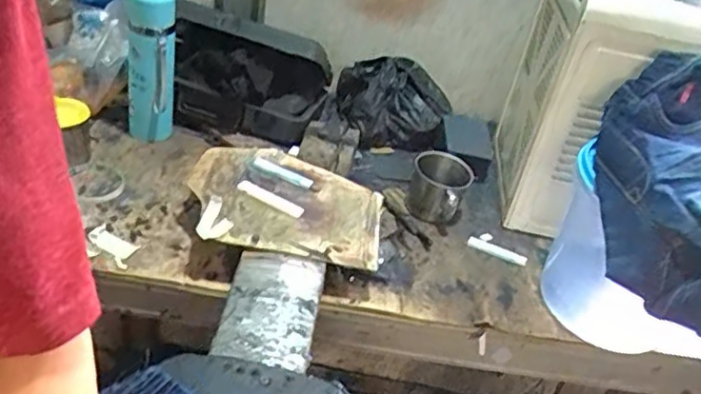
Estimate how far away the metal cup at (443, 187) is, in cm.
92.1
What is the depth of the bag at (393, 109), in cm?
106.7
